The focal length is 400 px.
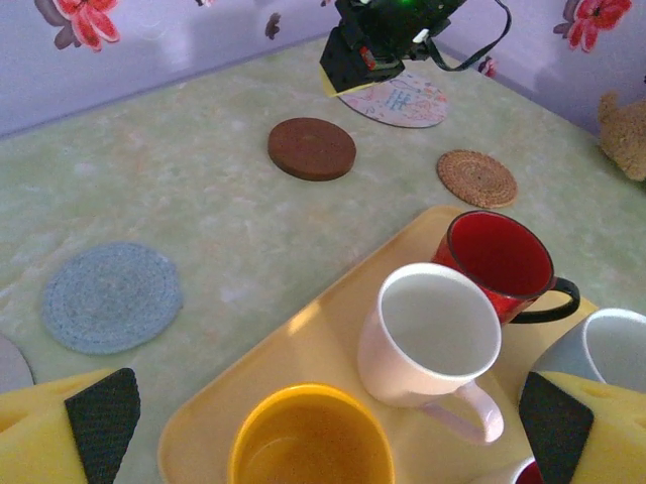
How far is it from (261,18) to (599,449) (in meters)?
0.69

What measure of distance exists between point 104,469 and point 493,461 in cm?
29.8

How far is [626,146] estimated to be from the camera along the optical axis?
0.55 metres

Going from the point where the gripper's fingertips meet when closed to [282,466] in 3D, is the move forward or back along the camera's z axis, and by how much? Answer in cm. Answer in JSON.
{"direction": "forward", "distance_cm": 17.0}

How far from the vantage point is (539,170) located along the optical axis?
553mm

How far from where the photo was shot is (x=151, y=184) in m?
0.42

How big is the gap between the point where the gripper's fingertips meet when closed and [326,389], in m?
0.13

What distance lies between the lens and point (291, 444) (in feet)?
0.90

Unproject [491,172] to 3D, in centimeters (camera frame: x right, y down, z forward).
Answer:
(22.2, -9.1, 52.2)

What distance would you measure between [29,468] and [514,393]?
1.161 ft

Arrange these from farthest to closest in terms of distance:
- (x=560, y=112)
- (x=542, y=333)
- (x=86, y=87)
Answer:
(x=560, y=112), (x=86, y=87), (x=542, y=333)

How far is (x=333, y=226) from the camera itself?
424mm

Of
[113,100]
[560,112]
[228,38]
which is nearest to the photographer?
[113,100]

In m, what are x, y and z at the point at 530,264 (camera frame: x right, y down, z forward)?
(0.178, 0.020, 0.338)

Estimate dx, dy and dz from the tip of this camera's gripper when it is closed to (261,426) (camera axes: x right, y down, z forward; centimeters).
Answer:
(-3.7, 8.0, 13.9)

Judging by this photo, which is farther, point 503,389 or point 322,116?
point 322,116

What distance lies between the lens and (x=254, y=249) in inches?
15.25

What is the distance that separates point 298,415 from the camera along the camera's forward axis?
24.4 cm

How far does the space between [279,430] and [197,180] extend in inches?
10.91

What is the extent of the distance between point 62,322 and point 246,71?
434mm

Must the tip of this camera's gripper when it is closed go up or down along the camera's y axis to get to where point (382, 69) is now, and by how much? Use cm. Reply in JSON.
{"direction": "up", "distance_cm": 18.4}

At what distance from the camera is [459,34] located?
2.547 feet

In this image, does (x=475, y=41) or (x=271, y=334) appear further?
(x=475, y=41)

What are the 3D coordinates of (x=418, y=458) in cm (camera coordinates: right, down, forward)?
(7.0, 16.0, 29.0)

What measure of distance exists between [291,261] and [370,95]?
1.111 feet

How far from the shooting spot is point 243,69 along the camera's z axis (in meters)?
0.59

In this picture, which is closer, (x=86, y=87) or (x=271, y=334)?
(x=271, y=334)
